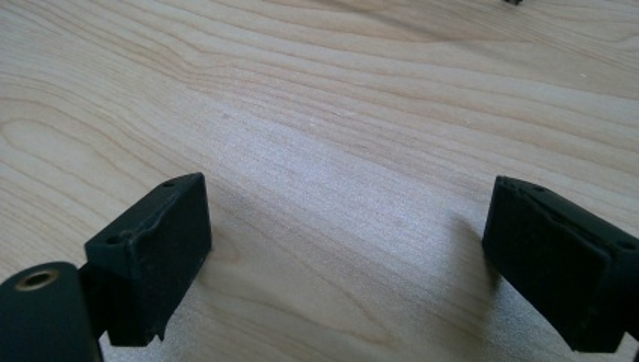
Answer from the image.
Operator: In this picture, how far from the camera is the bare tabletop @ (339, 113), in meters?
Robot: around 0.121 m
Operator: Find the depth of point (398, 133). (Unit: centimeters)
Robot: around 11.8 cm
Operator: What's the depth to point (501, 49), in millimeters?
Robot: around 137 mm
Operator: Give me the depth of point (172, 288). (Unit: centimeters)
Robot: around 7.2 cm
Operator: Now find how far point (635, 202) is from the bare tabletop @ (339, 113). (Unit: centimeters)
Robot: around 10.2 cm
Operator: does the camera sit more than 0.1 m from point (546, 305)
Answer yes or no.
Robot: no
